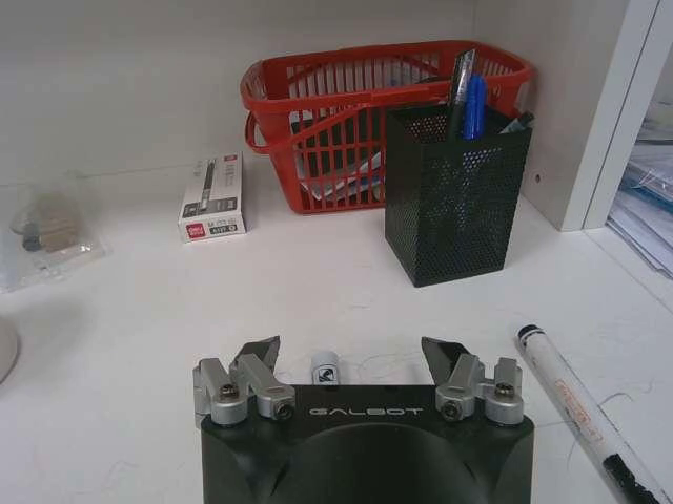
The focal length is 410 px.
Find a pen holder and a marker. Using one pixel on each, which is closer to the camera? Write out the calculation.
Pen holder: pixel (454, 194), depth ≈ 26.7 cm
Marker: pixel (584, 408), depth ≈ 20.5 cm
Comparison: 20.5 < 26.7
Closer to the camera: marker
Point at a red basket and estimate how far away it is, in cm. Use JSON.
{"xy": [357, 116], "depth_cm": 32.4}
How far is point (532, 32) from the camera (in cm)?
35.1
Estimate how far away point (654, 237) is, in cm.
31.3
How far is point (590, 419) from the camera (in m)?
0.20
